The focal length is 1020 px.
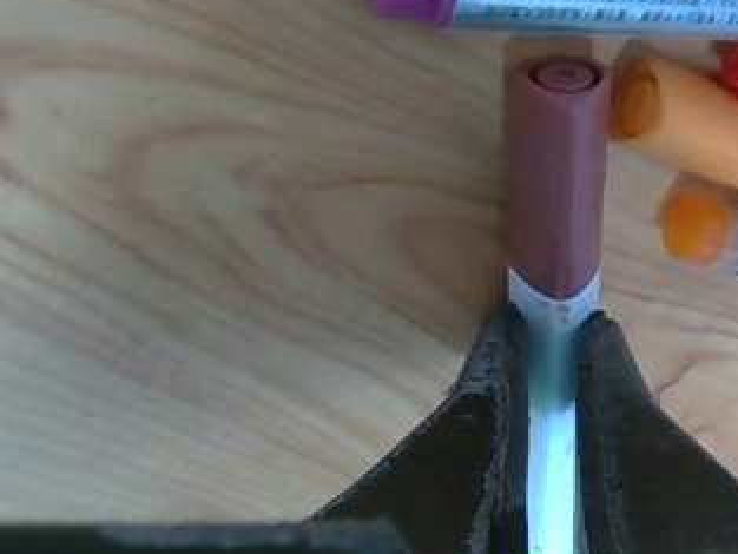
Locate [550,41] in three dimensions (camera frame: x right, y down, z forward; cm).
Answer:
(2.2, -2.9, 12.3)

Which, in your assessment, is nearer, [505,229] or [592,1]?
[592,1]

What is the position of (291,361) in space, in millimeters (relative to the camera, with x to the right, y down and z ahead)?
(-10, 11, 146)

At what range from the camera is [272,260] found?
135 millimetres

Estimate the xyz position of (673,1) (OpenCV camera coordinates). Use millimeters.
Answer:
(35, -32, 111)

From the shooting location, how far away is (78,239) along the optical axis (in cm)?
12.6

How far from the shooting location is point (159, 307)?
0.443ft

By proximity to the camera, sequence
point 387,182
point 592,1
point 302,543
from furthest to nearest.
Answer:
1. point 387,182
2. point 592,1
3. point 302,543

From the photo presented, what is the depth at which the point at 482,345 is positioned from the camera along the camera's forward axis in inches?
5.13

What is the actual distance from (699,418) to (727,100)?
0.071m

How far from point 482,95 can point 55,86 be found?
48 mm

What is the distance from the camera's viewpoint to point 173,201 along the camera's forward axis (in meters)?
0.126

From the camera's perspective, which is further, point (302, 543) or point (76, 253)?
point (76, 253)

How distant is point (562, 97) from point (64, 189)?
0.186 ft

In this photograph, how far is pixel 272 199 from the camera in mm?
129

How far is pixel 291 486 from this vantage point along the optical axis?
0.161m

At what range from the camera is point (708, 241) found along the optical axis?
140 mm

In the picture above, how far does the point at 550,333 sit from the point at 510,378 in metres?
0.019

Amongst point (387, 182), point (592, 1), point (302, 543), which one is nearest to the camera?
point (302, 543)

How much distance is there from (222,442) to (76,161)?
0.049 metres

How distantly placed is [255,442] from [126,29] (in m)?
0.065

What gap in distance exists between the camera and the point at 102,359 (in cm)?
13.8
